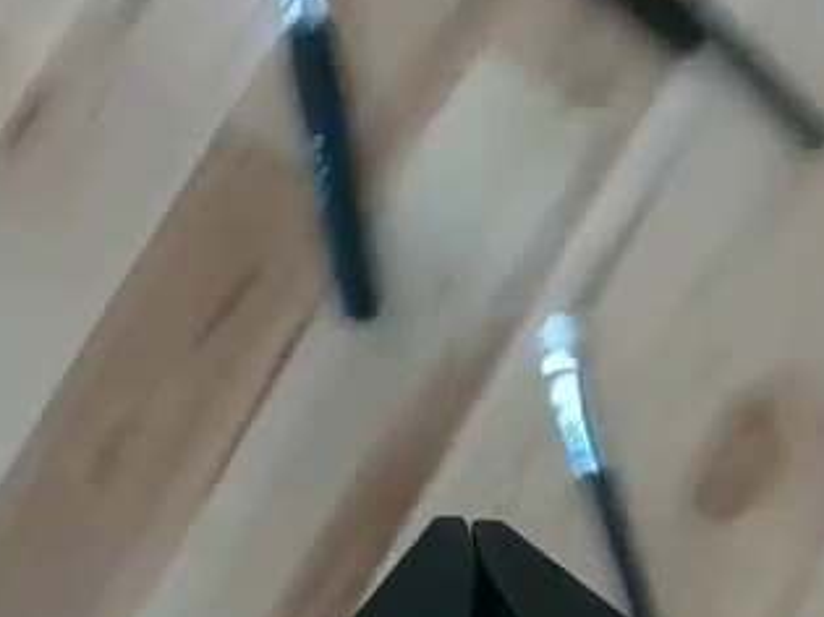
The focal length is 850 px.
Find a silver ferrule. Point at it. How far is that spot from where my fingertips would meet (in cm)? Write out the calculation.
Where the fingertips would meet: at (482, 566), depth: about 11.0 cm
Silver ferrule: at (558, 341), depth: about 20.7 cm
Forward = object depth - fingertip depth = 20.7 - 11.0 = 9.7 cm
Right of the fingertips: about 2.8 cm
Down from the fingertips: about -3.8 cm
Straight-line distance = sqrt(forward^2 + right^2 + down^2) = sqrt(9.7^2 + 2.8^2 + (-3.8)^2) = 10.8 cm
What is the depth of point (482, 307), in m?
0.207
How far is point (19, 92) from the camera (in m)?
0.201
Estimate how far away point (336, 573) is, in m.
0.202
